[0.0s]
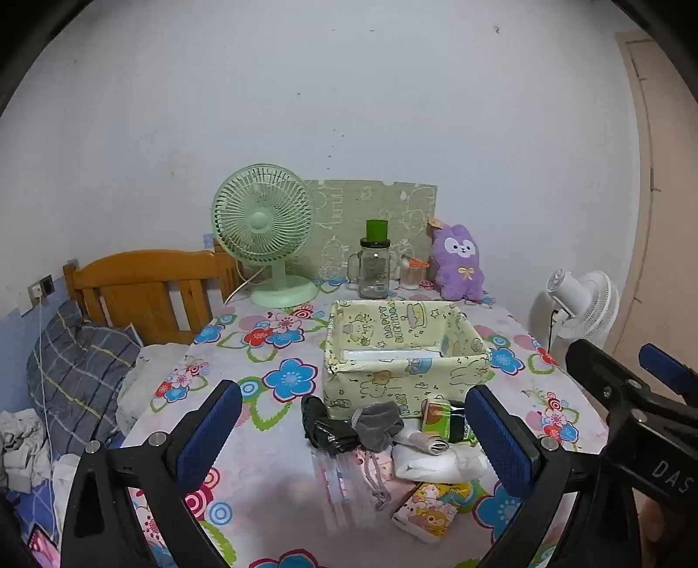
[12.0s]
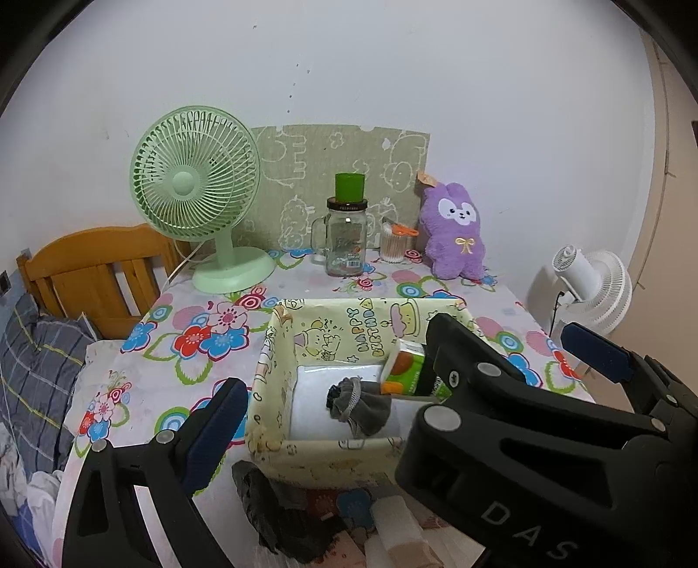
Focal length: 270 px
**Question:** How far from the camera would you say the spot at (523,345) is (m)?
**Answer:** 0.357 metres.

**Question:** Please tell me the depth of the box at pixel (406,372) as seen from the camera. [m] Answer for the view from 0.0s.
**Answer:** Its depth is about 0.280 metres.

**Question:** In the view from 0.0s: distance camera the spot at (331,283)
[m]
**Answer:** 0.751 metres, roughly.

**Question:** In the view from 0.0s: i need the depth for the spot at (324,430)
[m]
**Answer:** It's 0.246 metres away.

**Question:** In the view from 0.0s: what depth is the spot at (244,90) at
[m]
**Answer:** Close to 0.527 metres.

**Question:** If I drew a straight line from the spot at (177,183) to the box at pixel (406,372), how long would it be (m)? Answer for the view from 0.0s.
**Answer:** Around 0.812 metres.

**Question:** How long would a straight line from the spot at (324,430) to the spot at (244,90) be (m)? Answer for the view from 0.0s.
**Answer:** I get 0.823 metres.

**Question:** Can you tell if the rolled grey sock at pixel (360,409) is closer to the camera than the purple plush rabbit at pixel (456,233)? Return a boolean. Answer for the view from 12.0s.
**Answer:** true

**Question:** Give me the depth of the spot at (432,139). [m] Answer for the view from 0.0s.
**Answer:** 0.616 metres.

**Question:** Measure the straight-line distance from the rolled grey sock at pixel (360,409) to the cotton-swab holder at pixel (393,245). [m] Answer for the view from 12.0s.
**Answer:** approx 0.390 metres

